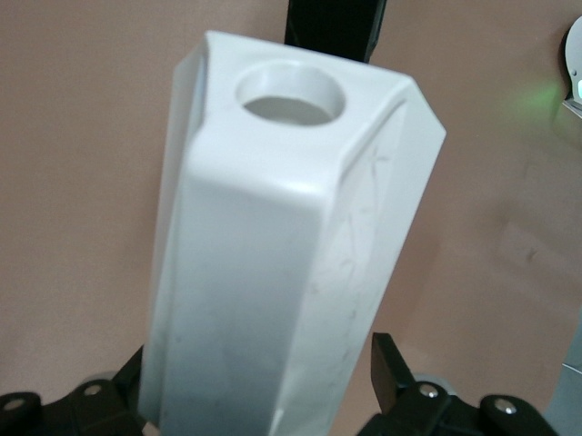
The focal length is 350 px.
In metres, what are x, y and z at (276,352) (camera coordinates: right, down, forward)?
(-0.004, 0.035, 0.093)

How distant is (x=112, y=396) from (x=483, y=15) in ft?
2.317

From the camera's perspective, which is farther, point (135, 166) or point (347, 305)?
point (135, 166)

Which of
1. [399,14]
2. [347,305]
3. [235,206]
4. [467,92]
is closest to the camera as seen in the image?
[235,206]

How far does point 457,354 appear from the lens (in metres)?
0.575

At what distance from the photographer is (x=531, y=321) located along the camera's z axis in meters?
0.619

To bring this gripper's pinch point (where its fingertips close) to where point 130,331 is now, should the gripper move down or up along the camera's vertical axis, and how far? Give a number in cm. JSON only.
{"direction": "down", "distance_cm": 7.2}

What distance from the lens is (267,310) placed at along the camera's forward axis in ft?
0.284

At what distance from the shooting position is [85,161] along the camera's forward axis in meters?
0.407

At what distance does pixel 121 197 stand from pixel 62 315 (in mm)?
152

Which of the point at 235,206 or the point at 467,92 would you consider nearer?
the point at 235,206

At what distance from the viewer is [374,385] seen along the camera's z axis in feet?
0.489

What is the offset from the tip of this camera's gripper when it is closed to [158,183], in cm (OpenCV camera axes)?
(-15.6, -11.0, 26.8)

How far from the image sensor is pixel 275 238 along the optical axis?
3.05 inches

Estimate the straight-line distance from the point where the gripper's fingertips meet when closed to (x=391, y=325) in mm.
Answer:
416

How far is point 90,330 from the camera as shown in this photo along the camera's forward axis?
41.5 centimetres

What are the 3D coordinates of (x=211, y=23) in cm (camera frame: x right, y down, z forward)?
(-10.5, -25.3, 44.4)

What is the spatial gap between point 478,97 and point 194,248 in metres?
0.625

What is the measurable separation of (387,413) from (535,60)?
0.727 meters

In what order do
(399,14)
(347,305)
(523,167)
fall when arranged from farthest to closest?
1. (523,167)
2. (399,14)
3. (347,305)

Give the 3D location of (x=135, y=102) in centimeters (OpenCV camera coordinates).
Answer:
(-19.0, -14.4, 42.1)

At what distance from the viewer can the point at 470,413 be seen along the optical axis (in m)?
0.103

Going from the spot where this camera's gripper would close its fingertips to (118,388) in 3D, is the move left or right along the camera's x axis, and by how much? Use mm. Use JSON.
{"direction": "left", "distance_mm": 47}

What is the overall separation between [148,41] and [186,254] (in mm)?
437

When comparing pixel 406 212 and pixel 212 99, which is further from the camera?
pixel 406 212

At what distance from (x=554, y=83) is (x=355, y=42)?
1.978 ft

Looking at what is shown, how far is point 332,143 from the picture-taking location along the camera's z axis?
0.257 ft
